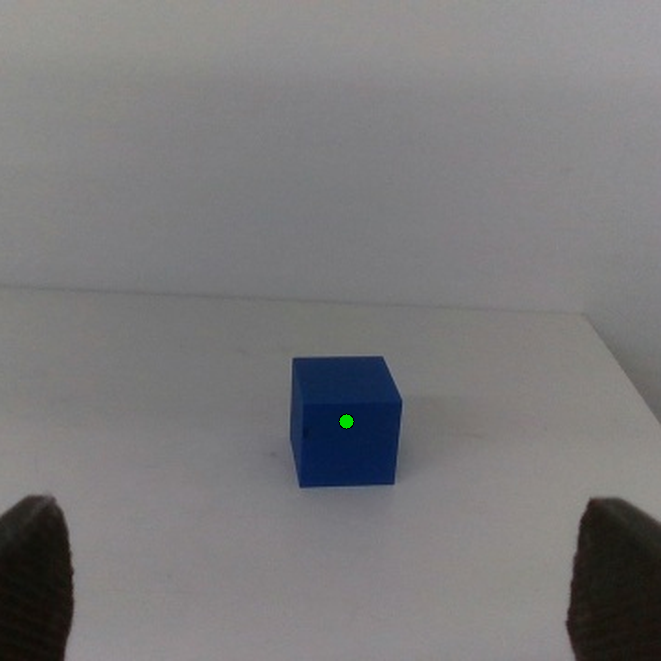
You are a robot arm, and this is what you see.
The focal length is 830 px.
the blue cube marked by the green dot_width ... 2.2 in
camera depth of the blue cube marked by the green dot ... 16.3 in
